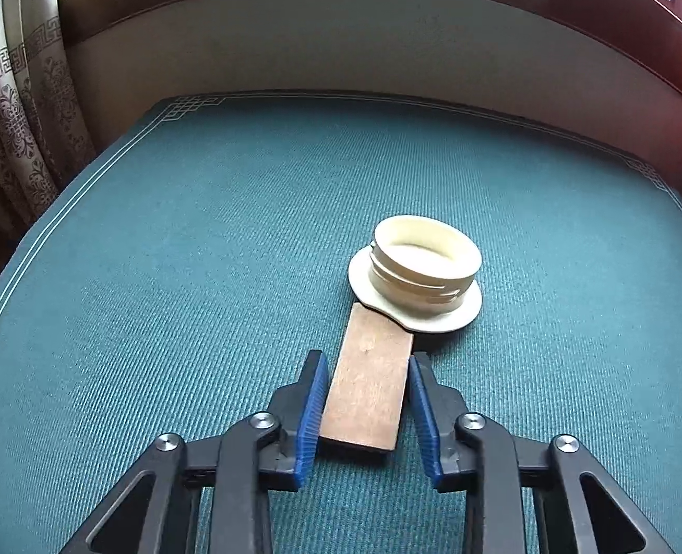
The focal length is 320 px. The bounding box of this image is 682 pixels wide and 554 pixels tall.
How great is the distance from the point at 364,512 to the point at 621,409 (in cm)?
13.7

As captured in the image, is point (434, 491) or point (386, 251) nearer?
point (434, 491)

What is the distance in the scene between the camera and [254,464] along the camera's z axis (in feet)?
0.205

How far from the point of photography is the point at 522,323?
0.471ft

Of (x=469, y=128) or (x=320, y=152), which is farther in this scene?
(x=469, y=128)

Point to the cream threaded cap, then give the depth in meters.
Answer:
(417, 277), 0.121 meters

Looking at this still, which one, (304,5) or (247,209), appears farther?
(304,5)

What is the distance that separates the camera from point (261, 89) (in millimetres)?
364

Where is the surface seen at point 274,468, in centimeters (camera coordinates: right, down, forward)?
(-1.7, 4.5, 6.5)

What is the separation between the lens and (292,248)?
177mm

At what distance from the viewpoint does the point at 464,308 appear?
134 millimetres

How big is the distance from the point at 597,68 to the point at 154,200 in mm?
513

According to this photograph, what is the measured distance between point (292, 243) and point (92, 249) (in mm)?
153

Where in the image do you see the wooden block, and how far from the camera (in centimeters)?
(369, 384), 11.1 centimeters

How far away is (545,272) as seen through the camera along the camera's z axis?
16.6 cm

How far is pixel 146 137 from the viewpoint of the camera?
0.291 meters

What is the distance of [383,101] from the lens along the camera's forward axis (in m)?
0.329

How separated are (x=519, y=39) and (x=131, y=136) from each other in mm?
474

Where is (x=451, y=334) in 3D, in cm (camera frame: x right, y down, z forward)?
(5.1, 2.7, 14.2)
